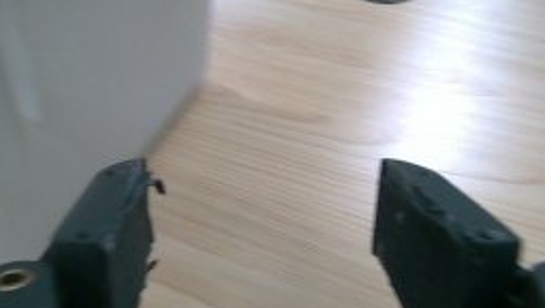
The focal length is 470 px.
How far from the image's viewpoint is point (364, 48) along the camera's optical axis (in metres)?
0.283

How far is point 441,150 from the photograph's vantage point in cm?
22.1

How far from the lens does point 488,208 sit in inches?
7.80

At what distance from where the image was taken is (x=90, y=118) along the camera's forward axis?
5.69 inches

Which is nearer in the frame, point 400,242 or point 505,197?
point 400,242

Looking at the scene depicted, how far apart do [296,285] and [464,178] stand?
96mm

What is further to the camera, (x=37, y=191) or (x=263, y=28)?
(x=263, y=28)

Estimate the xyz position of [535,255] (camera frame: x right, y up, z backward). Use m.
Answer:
(0.098, -0.038, -0.183)

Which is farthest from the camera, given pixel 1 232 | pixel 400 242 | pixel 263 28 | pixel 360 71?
pixel 263 28

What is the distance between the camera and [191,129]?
21.3cm

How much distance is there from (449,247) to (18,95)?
4.14 inches

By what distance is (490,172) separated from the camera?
21.4cm

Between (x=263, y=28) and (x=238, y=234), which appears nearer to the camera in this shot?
(x=238, y=234)

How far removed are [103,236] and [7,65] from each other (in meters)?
0.066

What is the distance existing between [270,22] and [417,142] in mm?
124

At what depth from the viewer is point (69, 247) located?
65 millimetres

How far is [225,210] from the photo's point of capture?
0.181 metres

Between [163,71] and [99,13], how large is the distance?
2.44 inches

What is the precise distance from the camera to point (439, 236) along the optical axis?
0.077m

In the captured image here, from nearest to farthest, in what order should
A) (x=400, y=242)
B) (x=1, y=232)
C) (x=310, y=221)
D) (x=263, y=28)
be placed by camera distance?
(x=400, y=242)
(x=1, y=232)
(x=310, y=221)
(x=263, y=28)

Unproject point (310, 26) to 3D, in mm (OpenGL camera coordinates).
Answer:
(23, 79, -296)

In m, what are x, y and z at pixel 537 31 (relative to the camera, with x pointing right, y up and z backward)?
(0.170, 0.079, -0.320)
